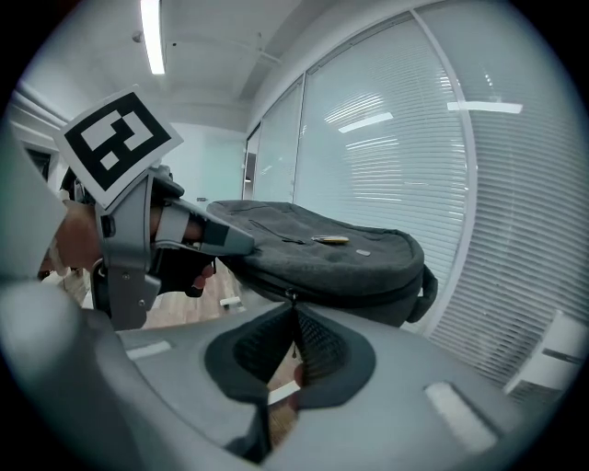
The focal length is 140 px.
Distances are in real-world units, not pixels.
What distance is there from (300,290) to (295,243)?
0.103 meters

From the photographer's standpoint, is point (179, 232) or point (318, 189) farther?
point (318, 189)

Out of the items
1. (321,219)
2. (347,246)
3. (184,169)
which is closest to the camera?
(347,246)

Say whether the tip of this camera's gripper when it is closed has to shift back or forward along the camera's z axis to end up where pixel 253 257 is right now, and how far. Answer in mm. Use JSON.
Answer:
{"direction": "forward", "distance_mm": 28}

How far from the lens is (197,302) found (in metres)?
1.153

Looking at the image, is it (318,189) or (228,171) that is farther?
(228,171)

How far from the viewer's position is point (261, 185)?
177.6 centimetres

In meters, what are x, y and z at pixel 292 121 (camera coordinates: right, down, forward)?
(-0.043, -1.109, 1.148)

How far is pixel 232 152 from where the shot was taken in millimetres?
2454

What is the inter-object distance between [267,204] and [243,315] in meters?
0.353

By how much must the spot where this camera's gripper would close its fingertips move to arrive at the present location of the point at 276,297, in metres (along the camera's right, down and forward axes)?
(-0.011, 0.003, 0.009)

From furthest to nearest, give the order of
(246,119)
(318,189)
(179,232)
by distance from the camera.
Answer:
(246,119)
(318,189)
(179,232)

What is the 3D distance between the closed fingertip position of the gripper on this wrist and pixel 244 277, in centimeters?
5.1

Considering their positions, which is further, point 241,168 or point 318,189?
point 241,168

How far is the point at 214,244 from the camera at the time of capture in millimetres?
108

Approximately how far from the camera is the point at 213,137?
218.1cm

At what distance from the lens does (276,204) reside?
442mm

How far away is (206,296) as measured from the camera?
126.9cm

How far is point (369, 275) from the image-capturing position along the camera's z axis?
0.096 meters

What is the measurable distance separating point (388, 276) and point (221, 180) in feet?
10.051

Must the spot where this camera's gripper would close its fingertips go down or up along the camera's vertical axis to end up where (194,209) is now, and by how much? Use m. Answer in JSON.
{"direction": "up", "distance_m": 0.072}

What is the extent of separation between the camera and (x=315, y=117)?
0.894 meters

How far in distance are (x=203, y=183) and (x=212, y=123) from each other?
125.0 centimetres

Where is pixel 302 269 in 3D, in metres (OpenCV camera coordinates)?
(0.004, 0.026, 0.104)

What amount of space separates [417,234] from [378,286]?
0.570 m

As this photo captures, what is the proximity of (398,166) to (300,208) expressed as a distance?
1.609 feet

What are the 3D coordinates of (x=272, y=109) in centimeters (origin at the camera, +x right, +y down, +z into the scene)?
(-32.6, -172.1, 152.4)
